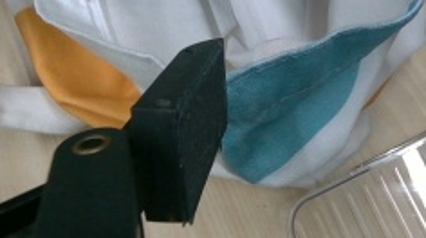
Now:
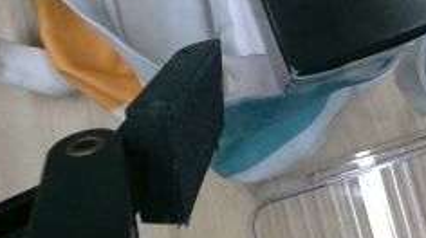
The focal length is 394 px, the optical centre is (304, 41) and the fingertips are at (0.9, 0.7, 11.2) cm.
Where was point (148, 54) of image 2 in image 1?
[150, 64]
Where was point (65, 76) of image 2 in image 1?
[67, 109]
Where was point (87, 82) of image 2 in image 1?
[90, 110]
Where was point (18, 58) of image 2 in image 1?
[17, 100]
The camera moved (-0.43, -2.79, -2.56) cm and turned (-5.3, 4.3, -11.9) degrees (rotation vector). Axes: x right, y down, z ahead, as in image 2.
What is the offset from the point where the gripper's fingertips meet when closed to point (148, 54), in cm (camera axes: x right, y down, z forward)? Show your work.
In image 1: (150, 64)
Lens distortion: small
Without the rotation = (150, 64) rotated by (5.3, -4.3, 11.9) degrees = (117, -9)
Shift in y = -9 - 54 = -63 px
Pixels from centre = -9 - 41 = -50 px
Depth = (focal length * move down - pixels from centre * move ahead) / shift = (394 * (-2.79) - (-50) * (-2.56)) / (-63) = (-1099.26 - 128) / (-63) = -1227.26 / (-63) = 19.5 cm
Right of the camera = (x - centre x) * depth / focal length = (148 - 304) * 19.5 / 394 = -7.7 cm
Down from the camera = (y - centre y) * depth / focal length = (54 - 41) * 19.5 / 394 = 0.6 cm
From the fingertips = (right, down, depth) - fingertips = (-7.7, 0.6, 19.5) - (0.9, 0.7, 11.2) = (-8.6, -0.1, 8.3) cm
Between the fingers? no
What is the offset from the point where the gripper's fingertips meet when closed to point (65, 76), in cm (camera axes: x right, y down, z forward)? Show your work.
In image 1: (67, 109)
Lens distortion: small
Without the rotation = (67, 109) rotated by (5.3, -4.3, 11.9) degrees = (21, 19)
Shift in y = 19 - 76 = -57 px
Pixels from centre = 19 - 41 = -22 px
Depth = (focal length * move down - pixels from centre * move ahead) / shift = (394 * (-2.79) - (-22) * (-2.56)) / (-57) = (-1099.26 - 56.32) / (-57) = -1155.58 / (-57) = 20.3 cm
Right of the camera ≈ -12.4 cm
Down from the camera ≈ 1.9 cm
From the fingertips = (right, down, depth) - fingertips = (-12.4, 1.9, 20.3) - (0.9, 0.7, 11.2) = (-13.3, 1.2, 9.1) cm
Between the fingers? no
